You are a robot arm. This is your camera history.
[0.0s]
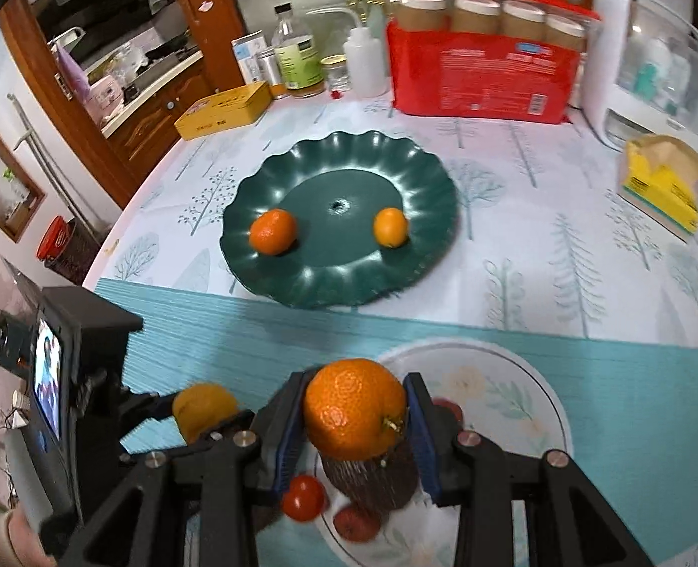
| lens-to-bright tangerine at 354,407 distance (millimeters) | 96 |
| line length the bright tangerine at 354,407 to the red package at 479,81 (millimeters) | 424 |
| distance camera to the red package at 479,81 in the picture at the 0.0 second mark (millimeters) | 320 |
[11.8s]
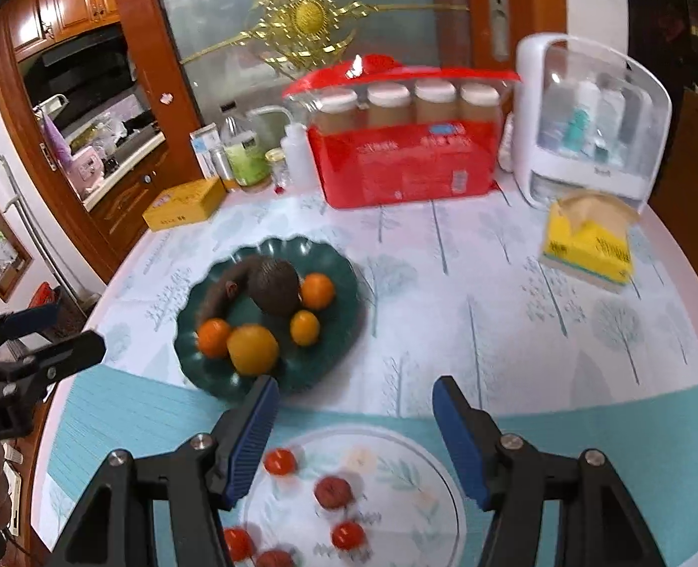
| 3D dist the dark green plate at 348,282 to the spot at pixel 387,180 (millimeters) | 183 |
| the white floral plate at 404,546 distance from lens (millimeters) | 181 |
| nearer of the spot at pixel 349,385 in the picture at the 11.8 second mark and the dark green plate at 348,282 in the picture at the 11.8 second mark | spot at pixel 349,385 in the picture at the 11.8 second mark |
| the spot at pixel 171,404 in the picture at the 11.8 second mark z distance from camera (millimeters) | 304 |
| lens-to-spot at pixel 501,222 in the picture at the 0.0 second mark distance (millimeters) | 276 |
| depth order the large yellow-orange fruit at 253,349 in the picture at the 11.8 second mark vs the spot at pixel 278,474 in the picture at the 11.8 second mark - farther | large yellow-orange fruit at 253,349 in the picture at the 11.8 second mark |
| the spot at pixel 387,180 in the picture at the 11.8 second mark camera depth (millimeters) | 435 |
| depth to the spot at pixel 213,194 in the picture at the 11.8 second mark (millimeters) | 570 |
